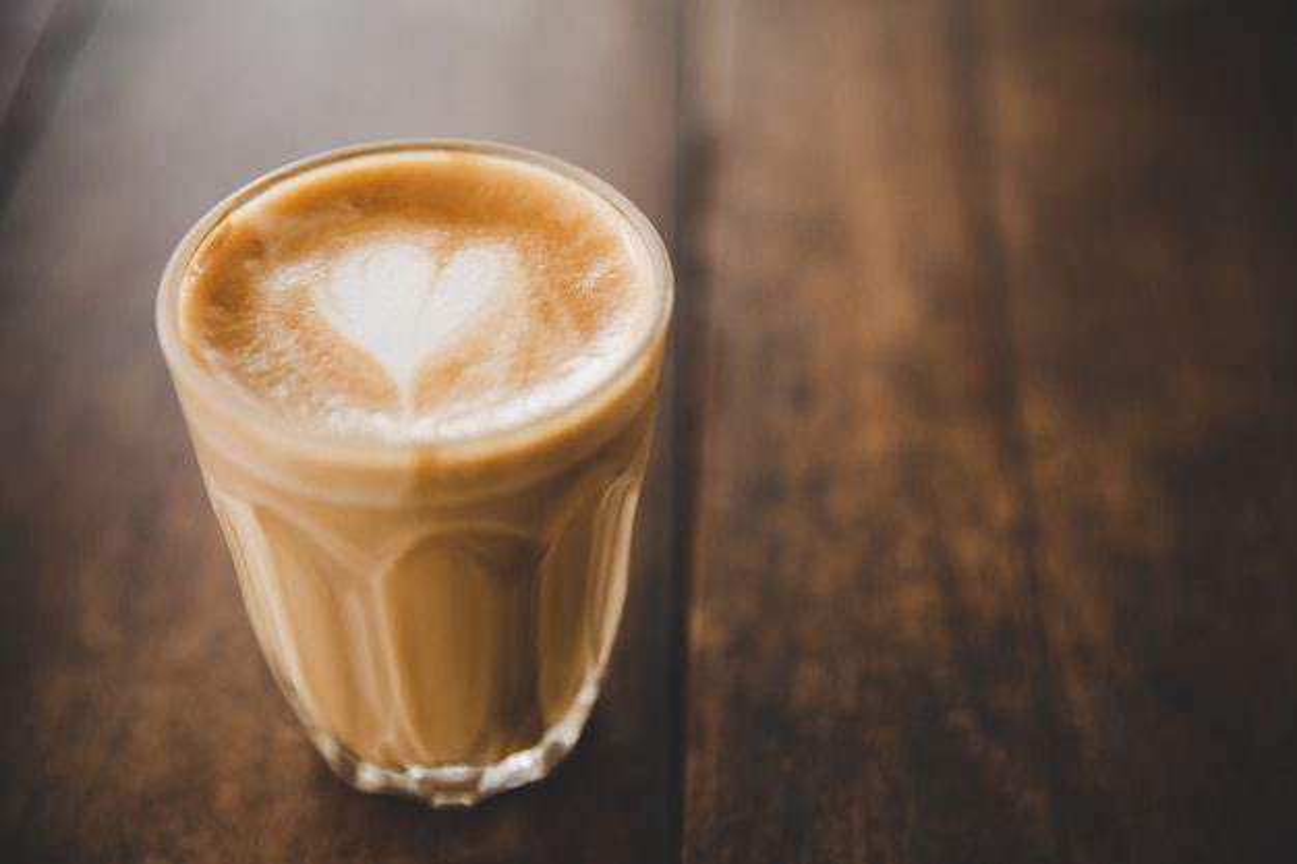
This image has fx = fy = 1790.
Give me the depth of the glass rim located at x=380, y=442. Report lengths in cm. Approximately 27.7 centimetres
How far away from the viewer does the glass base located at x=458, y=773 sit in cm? Approximately 33.3 centimetres
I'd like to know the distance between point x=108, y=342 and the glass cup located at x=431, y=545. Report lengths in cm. Approximately 15.9 centimetres
